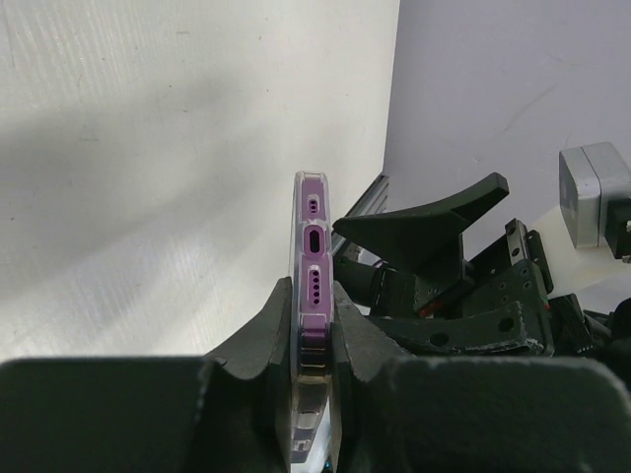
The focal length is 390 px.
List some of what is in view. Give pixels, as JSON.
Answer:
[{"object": "clear phone case", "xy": [295, 246]}]

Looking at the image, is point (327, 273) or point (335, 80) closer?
point (327, 273)

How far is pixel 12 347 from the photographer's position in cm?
17.9

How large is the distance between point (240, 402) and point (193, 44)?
247 millimetres

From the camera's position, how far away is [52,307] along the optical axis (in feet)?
0.63

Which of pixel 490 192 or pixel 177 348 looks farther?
pixel 177 348

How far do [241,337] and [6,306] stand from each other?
14.7cm

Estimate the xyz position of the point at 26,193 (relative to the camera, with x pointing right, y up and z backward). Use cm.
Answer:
(-12.9, 2.2, -16.8)

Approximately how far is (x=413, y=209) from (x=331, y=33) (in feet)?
0.78

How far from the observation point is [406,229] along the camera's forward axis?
27.5cm

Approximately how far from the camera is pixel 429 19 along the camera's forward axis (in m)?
0.62

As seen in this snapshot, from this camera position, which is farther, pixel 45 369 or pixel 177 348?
pixel 177 348

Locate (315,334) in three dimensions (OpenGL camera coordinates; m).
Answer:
(-0.001, -0.025, -0.106)

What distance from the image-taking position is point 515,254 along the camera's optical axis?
8.88 inches

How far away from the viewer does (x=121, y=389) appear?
0.105ft

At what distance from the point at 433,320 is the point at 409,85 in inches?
22.95

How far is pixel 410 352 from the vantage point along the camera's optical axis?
19.7 cm

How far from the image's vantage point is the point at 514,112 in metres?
0.64
